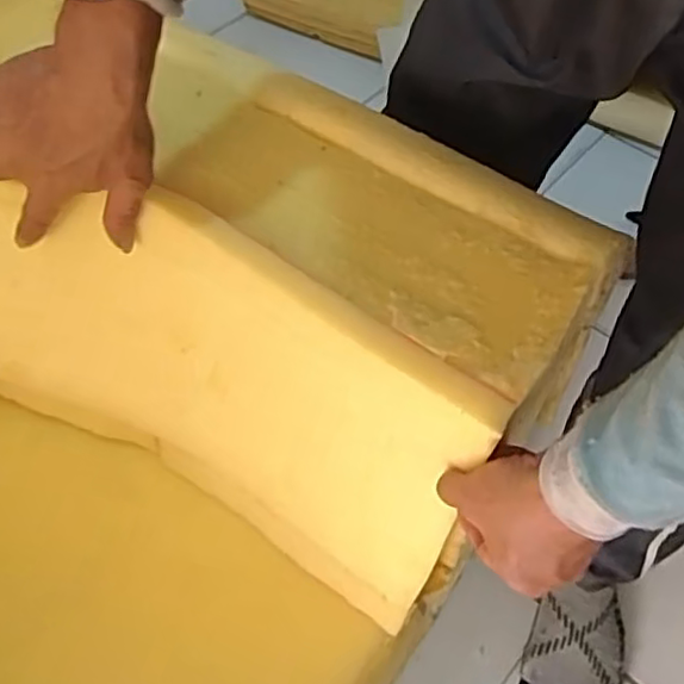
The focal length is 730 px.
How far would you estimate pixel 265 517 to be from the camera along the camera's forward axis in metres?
0.75

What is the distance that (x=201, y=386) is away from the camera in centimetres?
64.8

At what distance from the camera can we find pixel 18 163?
45.8 centimetres

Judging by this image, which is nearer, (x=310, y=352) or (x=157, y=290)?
(x=310, y=352)

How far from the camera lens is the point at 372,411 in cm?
52.4

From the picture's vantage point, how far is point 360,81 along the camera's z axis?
1.54m

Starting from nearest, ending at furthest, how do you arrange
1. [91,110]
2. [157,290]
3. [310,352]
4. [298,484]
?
[91,110] < [310,352] < [157,290] < [298,484]

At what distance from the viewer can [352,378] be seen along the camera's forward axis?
0.50 metres

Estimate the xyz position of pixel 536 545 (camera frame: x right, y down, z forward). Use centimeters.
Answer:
(10.6, 11.1, 41.6)

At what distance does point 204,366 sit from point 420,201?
23.4 cm

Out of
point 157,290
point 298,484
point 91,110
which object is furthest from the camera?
point 298,484

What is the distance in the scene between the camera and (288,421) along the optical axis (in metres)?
0.62

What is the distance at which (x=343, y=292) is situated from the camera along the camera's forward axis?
0.47 m

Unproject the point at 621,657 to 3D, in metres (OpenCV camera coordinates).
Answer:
(0.332, 0.374, 0.917)

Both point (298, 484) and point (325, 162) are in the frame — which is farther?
point (298, 484)

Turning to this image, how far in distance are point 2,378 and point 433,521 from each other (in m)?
0.46

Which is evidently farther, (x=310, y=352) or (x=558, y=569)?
(x=310, y=352)

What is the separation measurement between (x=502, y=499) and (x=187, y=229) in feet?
0.90

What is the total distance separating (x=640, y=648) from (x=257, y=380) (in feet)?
2.11

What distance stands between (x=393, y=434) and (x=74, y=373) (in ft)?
1.18

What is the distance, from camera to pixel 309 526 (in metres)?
0.71

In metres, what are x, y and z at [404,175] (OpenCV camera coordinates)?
(0.045, -0.122, 0.532)

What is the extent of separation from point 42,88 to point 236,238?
153 millimetres
